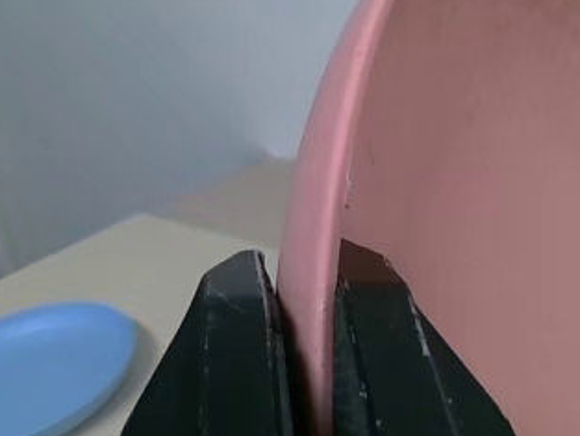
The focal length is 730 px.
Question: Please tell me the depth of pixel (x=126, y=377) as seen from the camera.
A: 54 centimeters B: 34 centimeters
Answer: A

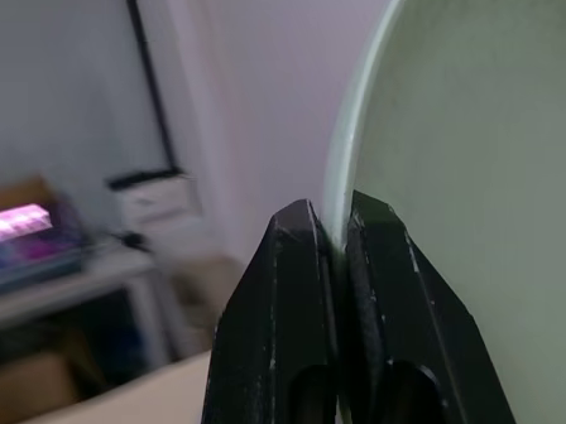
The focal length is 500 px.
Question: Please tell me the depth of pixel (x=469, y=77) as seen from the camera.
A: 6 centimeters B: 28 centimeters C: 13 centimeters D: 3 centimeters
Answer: C

